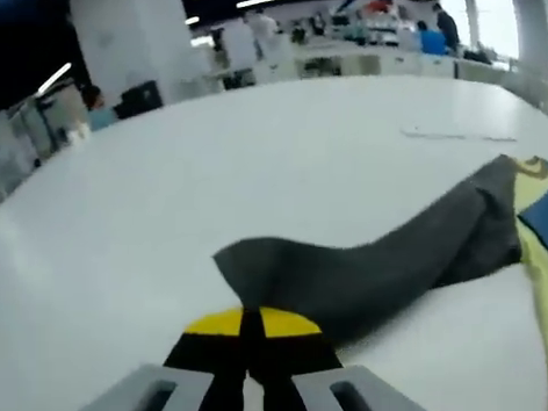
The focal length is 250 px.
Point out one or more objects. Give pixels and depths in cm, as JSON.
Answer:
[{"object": "white tabletop", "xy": [217, 165], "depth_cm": 40.2}]

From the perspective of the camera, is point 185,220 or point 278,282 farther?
point 185,220

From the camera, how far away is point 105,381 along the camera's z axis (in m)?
0.13

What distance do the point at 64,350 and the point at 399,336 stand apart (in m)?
0.31

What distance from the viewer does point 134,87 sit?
186.5 centimetres

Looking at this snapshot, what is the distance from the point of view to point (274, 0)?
183.37 inches

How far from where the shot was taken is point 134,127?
88.2 centimetres

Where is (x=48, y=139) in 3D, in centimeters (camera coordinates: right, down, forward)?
(-520.4, -156.3, 378.6)

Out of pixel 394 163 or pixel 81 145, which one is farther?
pixel 81 145

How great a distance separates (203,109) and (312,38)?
5.23 metres

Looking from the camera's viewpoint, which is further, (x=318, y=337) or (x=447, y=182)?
(x=447, y=182)

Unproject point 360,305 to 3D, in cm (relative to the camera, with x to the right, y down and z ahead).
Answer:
(5.2, 5.8, 13.0)

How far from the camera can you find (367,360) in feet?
0.44

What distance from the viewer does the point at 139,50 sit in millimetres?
1759

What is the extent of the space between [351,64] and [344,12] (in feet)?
8.09

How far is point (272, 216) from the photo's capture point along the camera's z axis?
0.894 ft

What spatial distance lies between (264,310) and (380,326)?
10.0cm

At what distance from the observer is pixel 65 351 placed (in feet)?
0.49
